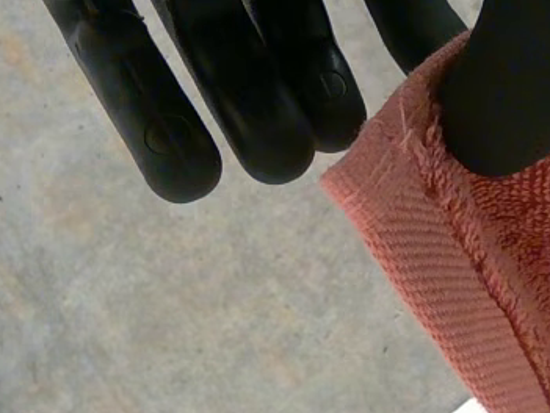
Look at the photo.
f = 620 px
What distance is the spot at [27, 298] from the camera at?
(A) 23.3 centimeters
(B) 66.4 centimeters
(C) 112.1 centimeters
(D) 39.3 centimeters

(B)

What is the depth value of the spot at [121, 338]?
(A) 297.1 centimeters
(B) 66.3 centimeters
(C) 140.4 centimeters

(B)

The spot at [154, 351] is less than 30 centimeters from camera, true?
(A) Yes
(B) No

(B)

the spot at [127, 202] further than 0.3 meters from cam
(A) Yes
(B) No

(A)

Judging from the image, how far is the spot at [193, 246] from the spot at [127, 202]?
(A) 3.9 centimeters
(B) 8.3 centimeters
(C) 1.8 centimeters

(B)

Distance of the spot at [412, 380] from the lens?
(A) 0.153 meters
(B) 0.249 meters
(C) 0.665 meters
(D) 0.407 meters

(C)

